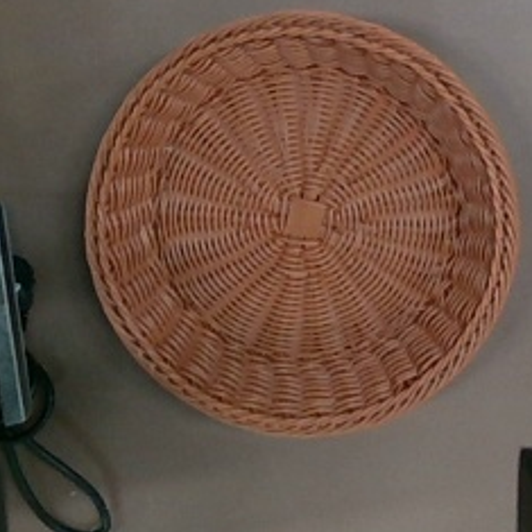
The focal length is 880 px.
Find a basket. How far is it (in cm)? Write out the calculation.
Position in the image: (302, 234)
Edge pixels: (151, 73), (453, 375)
Size in the image = √((453 - 151)² + (375 - 73)²) = 427 px
Physical size ≈ 29.1 cm
Distance from the camera = focal length × physical size / size in the image = 880 × 29.1 / 427 = 60.0 cm
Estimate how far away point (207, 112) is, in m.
0.620
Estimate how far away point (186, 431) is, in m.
0.673
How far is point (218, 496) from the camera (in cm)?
68.2
